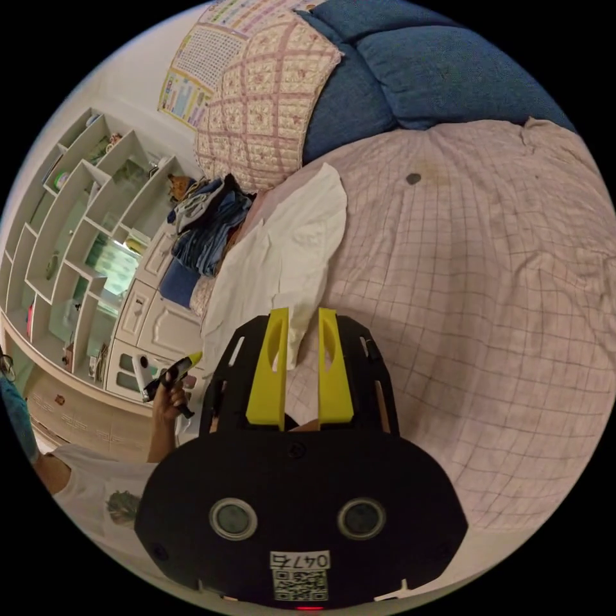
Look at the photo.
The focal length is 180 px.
Say which is more distant from the camera: the surface at 366,301 or the surface at 424,402.

the surface at 366,301

Is it more than 0.13 meters from the camera to the surface at 431,213? Yes or no?

yes

Report the depth value at the surface at 212,165.

0.872 meters

Say the depth of the surface at 253,194.

0.925 meters

camera to the surface at 257,454 distance pls

0.044 meters

Compute the depth of the surface at 215,287 in camera coordinates.

0.790 meters

Now find how far the surface at 253,194 is from the surface at 366,301.

1.061 meters

